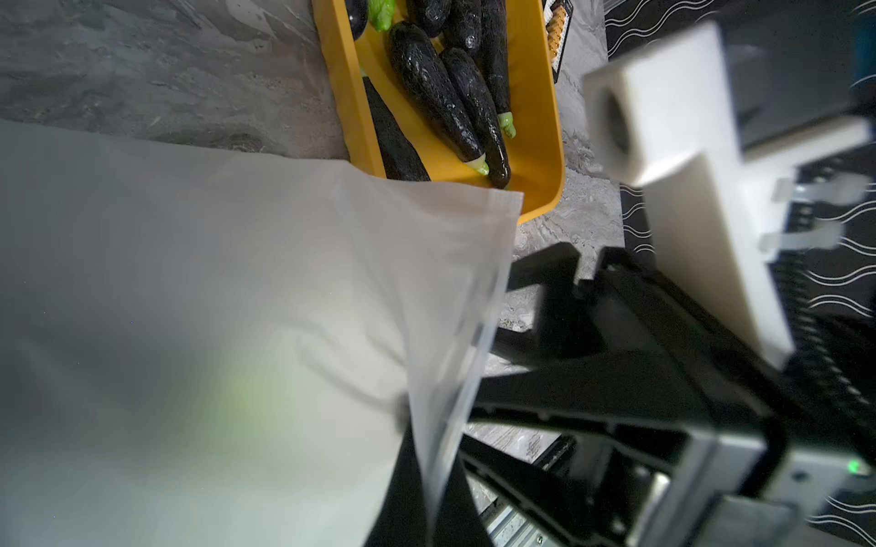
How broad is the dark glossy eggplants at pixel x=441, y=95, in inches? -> Roughly 1.5 inches.
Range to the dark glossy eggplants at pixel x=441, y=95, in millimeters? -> Looks like 283 millimeters.
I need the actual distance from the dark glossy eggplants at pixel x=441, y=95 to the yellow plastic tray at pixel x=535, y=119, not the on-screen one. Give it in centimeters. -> Around 13.2 centimeters.
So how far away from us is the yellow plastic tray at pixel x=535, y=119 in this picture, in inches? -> Around 13.9 inches.
